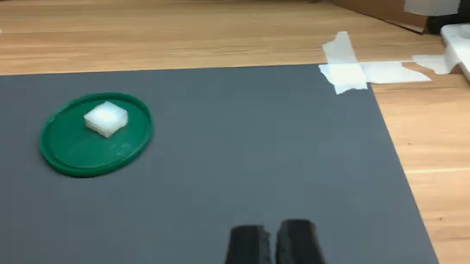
[request] Which of the green lid or the white terminal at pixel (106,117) could be photographed in full against the smaller backdrop?
[reply] the white terminal
[request] If the green lid and the white terminal were each laid flat in a case, which would need the longer case, the white terminal or the green lid?
[reply] the green lid
[request] To drag the green lid away from the centre of the photo, which way should it be pulled, right or left?
[reply] left
